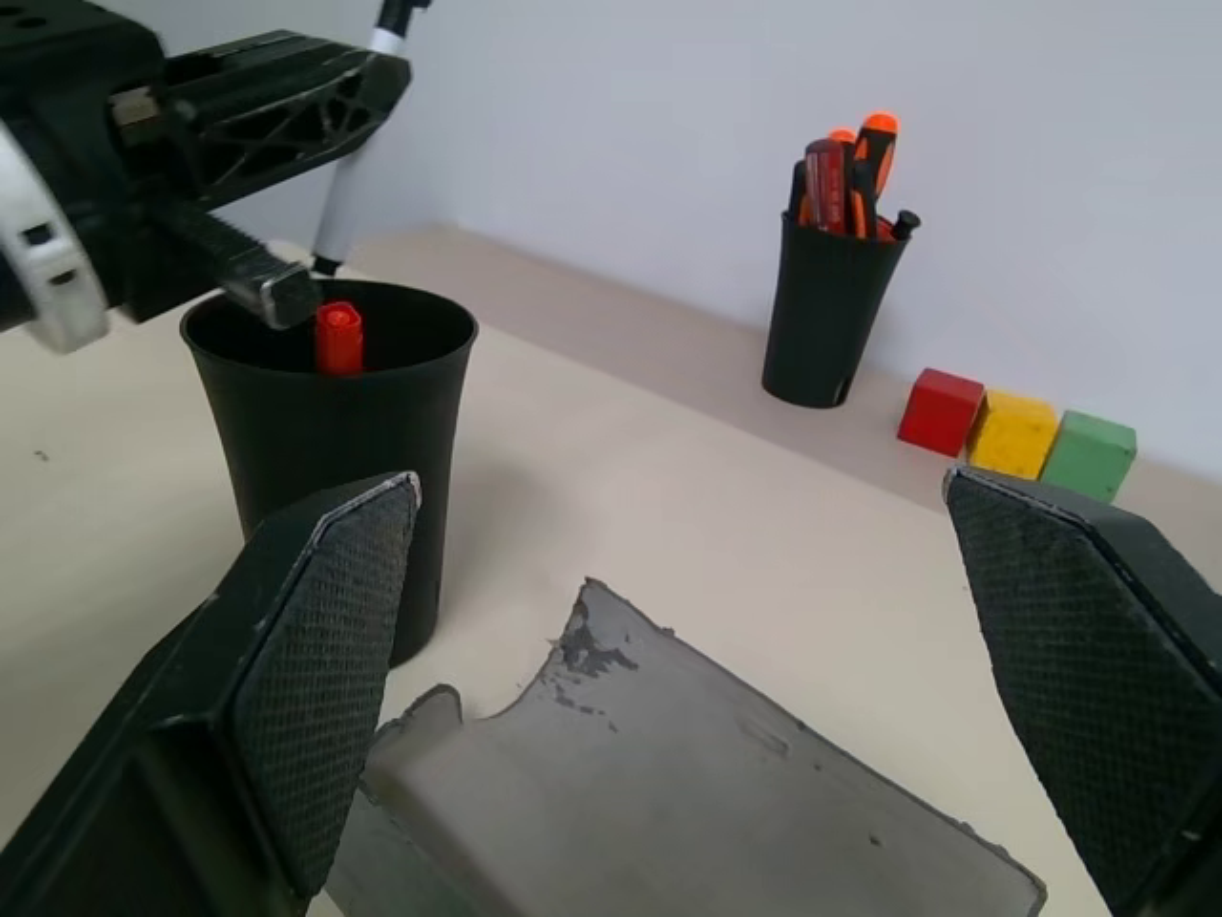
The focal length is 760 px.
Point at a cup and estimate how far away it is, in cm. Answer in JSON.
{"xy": [340, 449], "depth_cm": 19.4}
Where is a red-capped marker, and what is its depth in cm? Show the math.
Location: (338, 339)
Endpoints: (316, 338), (363, 338)
Size in the image = 363 - 316 = 47 px
Actual size ~ 1.1 cm
Depth = focal length * actual size / size in the image = 760 * 1.1 / 47 = 17.8 cm
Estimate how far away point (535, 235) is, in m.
0.691
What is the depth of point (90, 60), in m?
0.145
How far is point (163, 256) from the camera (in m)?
0.161
